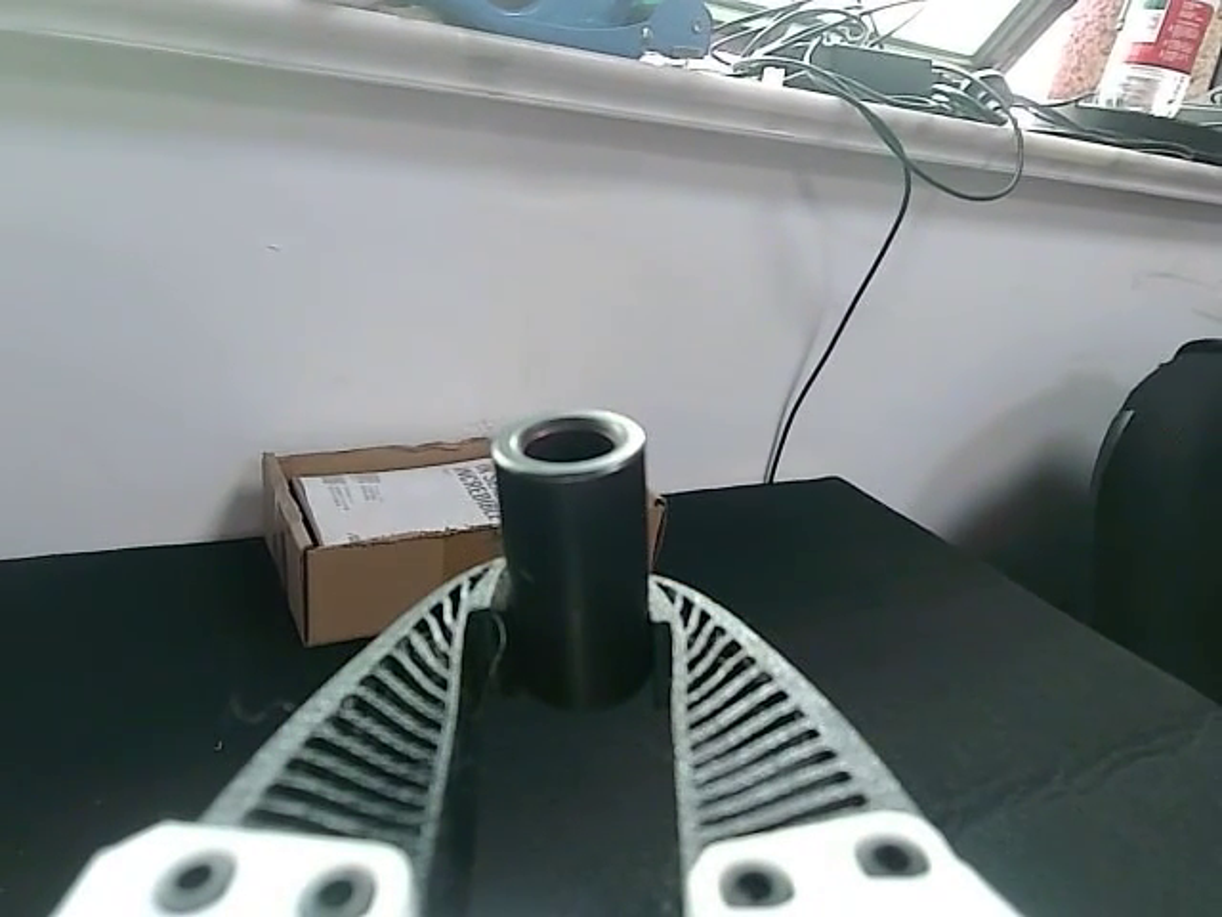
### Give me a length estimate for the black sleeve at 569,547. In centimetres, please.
Roughly 4 centimeters at its longest.

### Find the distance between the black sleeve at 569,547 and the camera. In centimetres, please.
The camera is 11 centimeters from the black sleeve at 569,547.

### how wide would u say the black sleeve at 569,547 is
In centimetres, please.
2 centimeters

